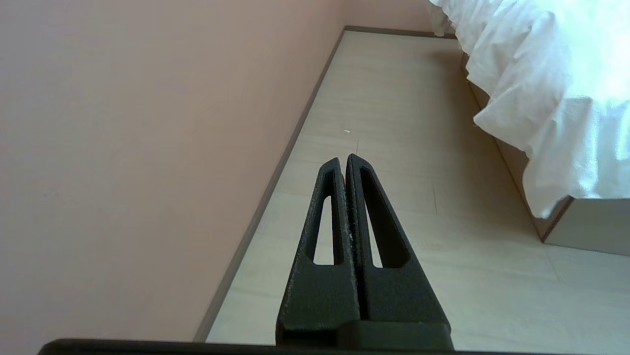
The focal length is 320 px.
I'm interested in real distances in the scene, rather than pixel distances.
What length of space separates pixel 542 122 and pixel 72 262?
80.1 centimetres

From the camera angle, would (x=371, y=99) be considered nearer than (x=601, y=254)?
No

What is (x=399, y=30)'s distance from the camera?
275.4cm

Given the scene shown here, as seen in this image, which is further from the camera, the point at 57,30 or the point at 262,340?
the point at 262,340

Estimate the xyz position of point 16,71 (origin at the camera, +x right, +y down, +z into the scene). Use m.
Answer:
(-0.256, -0.094, 0.276)

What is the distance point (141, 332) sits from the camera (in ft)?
1.65

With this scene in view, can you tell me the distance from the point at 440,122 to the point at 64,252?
1549 millimetres

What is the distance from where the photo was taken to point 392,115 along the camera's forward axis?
1.61 meters

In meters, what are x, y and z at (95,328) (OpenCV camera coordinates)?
(-0.281, 0.187, 0.408)

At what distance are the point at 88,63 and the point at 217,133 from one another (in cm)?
33.2

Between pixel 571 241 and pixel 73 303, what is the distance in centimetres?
121.0

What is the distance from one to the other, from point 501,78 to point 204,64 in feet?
2.26

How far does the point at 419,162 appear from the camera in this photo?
1.30 m

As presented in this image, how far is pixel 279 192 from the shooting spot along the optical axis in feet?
3.76

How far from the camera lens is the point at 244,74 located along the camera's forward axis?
771 mm

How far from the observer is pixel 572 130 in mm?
588

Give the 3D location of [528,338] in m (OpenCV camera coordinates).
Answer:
(0.506, 0.374, 0.760)

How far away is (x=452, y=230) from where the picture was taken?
3.348ft

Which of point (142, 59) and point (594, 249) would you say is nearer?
point (142, 59)

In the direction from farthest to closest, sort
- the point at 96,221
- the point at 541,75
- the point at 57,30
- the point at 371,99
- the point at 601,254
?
the point at 371,99 → the point at 601,254 → the point at 541,75 → the point at 96,221 → the point at 57,30

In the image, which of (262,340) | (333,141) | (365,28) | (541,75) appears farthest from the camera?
(365,28)

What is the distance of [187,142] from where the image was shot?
0.56 m

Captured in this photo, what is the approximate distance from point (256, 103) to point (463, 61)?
72.40 inches
